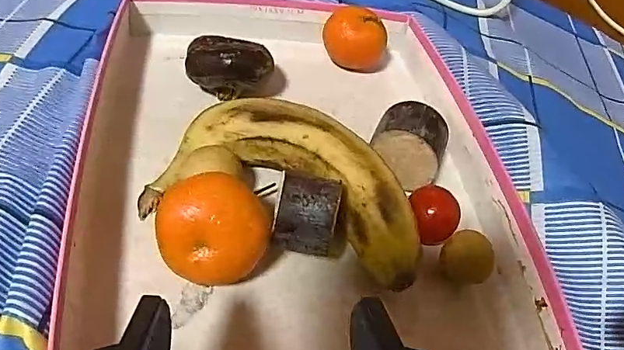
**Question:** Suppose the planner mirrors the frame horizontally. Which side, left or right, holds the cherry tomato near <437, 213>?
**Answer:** left

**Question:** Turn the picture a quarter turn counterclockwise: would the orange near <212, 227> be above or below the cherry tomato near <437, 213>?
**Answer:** below

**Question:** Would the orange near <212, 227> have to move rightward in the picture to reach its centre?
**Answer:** yes

